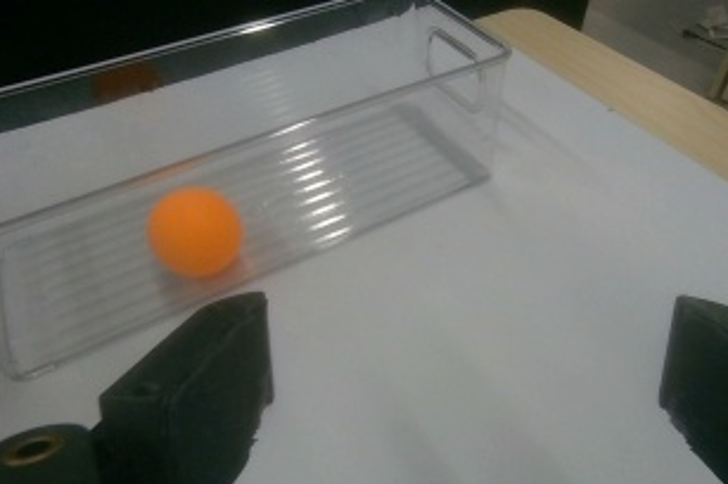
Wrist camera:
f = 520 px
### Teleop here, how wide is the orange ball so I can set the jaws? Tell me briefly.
Somewhere near 3.8 centimetres.

